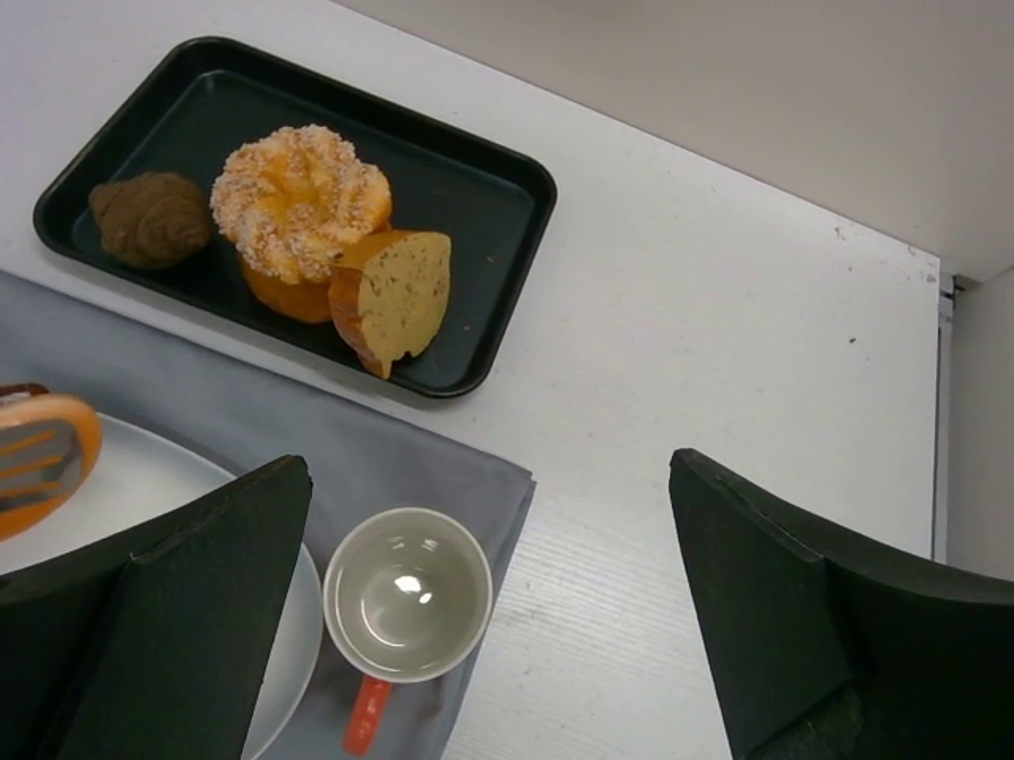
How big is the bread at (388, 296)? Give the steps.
Actual size ≈ 9.5 cm
Edges: (385, 377), (391, 232)
Size in pixels = √((391 − 385)² + (377 − 232)²) = 145 px
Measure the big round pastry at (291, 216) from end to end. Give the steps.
Actual size ≈ 12.0 cm
Edges: (250, 285), (339, 137)
Size in pixels = √((339 − 250)² + (285 − 137)²) = 173 px
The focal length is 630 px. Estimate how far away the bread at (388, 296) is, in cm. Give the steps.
Depth = focal length × actual size ÷ size in pixels = 630 × 9.5 ÷ 145 = 41.3 cm
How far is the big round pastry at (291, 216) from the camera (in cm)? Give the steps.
Depth = focal length × actual size ÷ size in pixels = 630 × 12.0 ÷ 173 = 43.7 cm
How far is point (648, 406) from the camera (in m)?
0.49
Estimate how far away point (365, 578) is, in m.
0.32
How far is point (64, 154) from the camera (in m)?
0.48
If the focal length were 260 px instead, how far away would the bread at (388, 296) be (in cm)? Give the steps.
Depth = focal length × actual size ÷ size in pixels = 260 × 9.5 ÷ 145 = 17.0 cm
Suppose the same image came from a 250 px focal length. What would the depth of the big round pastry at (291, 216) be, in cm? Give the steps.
Depth = focal length × actual size ÷ size in pixels = 250 × 12.0 ÷ 173 = 17.3 cm
